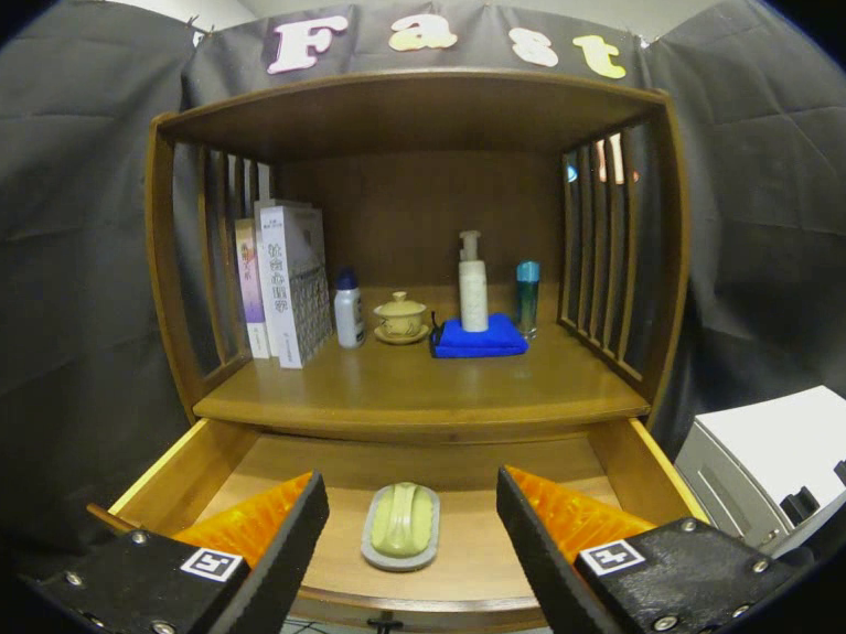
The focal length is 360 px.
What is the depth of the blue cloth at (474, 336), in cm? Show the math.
Actual size ~ 12.1 cm
Edges: (439, 339), (518, 333)
Size in pixels = sqrt((518 - 439)**2 + (339 - 333)**2) = 79 px
Distance from the camera = focal length * actual size / size in pixels = 360 * 12.1 / 79 = 55.1 cm
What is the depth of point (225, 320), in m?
0.46
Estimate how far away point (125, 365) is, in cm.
72.8
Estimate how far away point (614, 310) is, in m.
0.44
